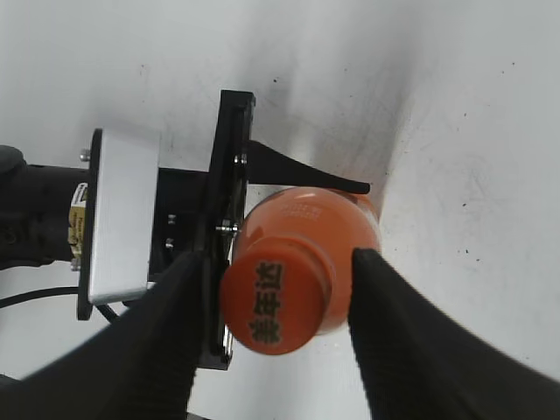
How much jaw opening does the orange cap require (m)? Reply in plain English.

I'd say 0.029 metres.

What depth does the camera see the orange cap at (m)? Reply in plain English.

Close to 0.112 metres.

